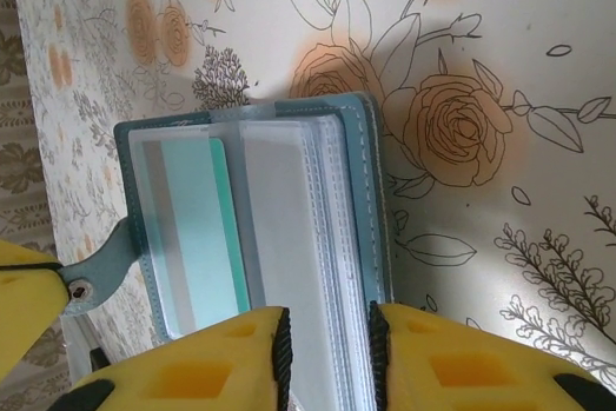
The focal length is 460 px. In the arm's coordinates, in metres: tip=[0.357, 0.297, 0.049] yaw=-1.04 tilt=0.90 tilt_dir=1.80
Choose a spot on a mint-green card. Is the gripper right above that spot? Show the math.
Mint-green card: at (192, 221)
Going straight down, the gripper lands at: (436, 272)
Gap right in the picture ≈ -0.093 m
Gap up in the picture ≈ -0.007 m, after correcting for the viewing angle (in raw pixels, the point is above the landing spot)
Picture right, in the arm's axes = (cos(yaw), sin(yaw)) = (cos(-1.04), sin(-1.04)) = (0.506, -0.862)
Picture up, in the arm's axes = (-sin(yaw), cos(yaw)) = (0.862, 0.506)
Move = gap right × picture right + gap up × picture up = -0.093 × (0.506, -0.862) + (-0.007) × (0.862, 0.506) = (-0.053, 0.077) m
Target = tip + move = (0.357, 0.297) + (-0.053, 0.077) = (0.304, 0.374) m
Distance to move = √((-0.053)² + 0.077²) = 0.093 m
Lined up (within 0.02 m)? 0.093 ≥ 0.02, so no
